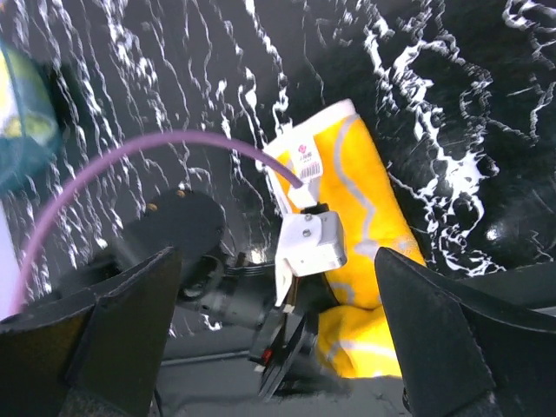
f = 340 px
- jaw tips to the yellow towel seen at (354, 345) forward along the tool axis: 0.03 m
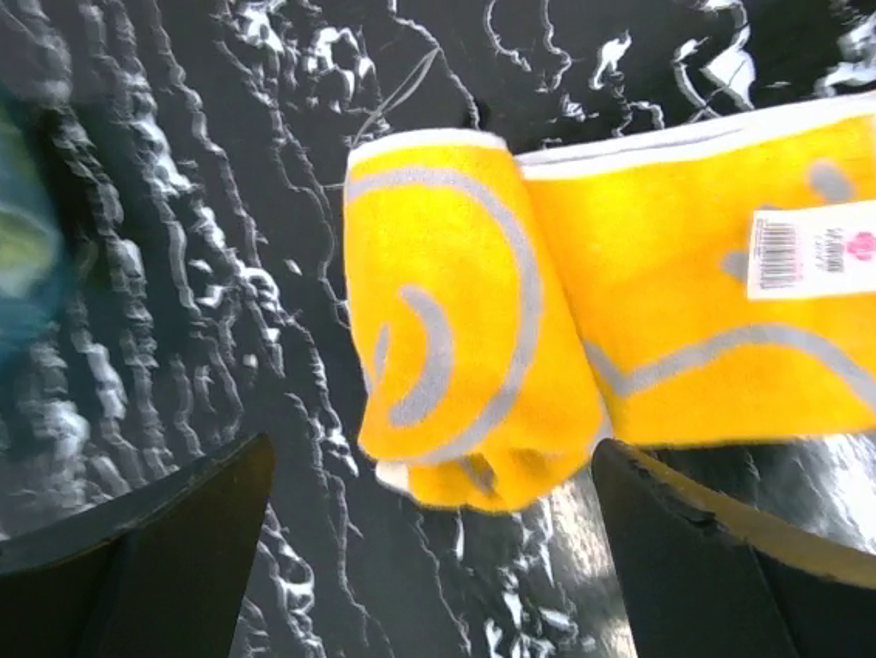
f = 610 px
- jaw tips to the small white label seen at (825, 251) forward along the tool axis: 0.08 m
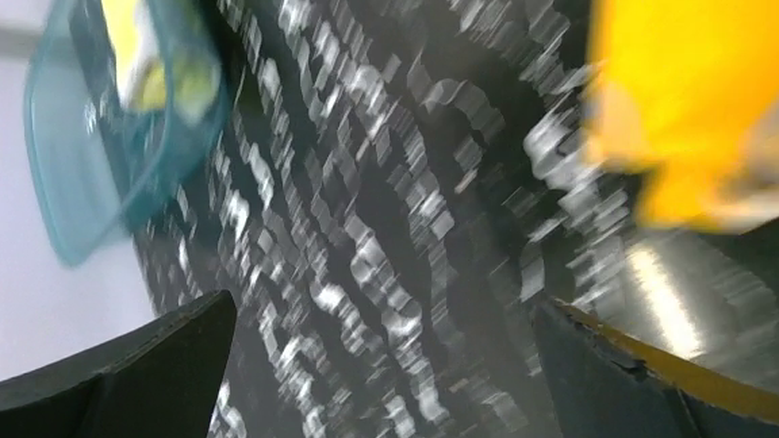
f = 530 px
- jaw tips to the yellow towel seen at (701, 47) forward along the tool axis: 0.09 m
